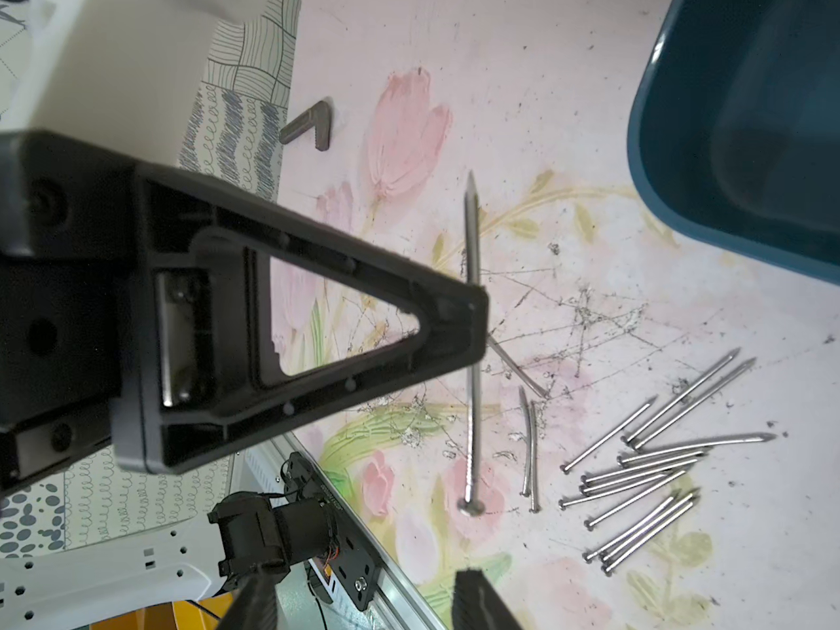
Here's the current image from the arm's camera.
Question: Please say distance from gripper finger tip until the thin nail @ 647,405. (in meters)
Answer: 0.233 m

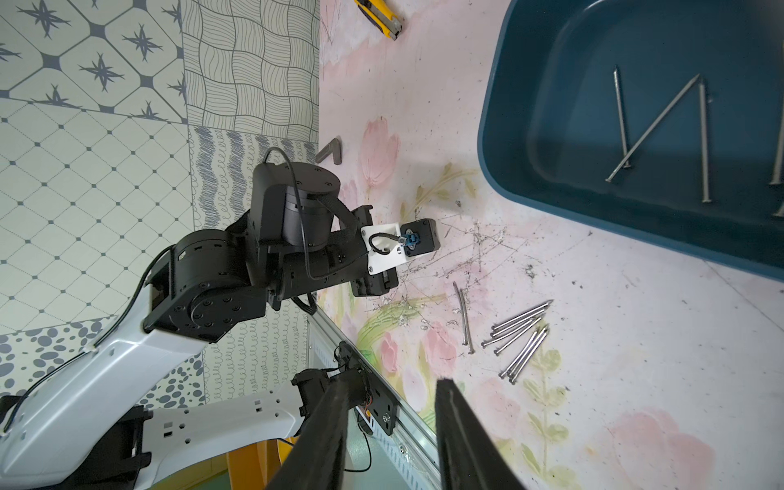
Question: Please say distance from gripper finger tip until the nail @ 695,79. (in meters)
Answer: 0.260 m

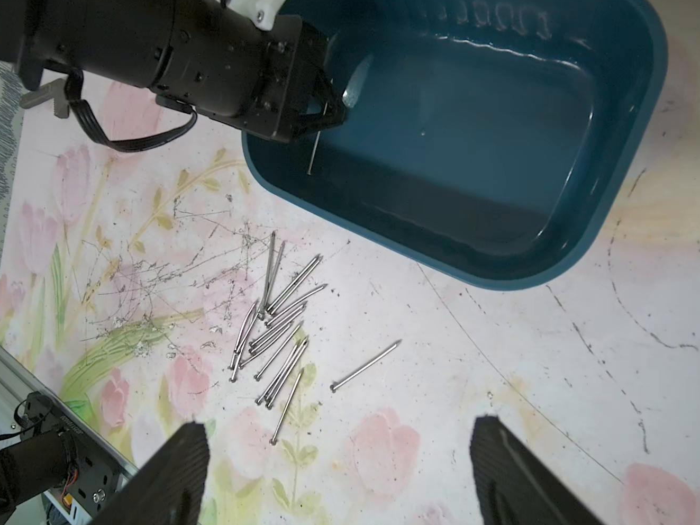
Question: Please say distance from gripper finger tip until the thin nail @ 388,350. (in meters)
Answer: 0.203 m

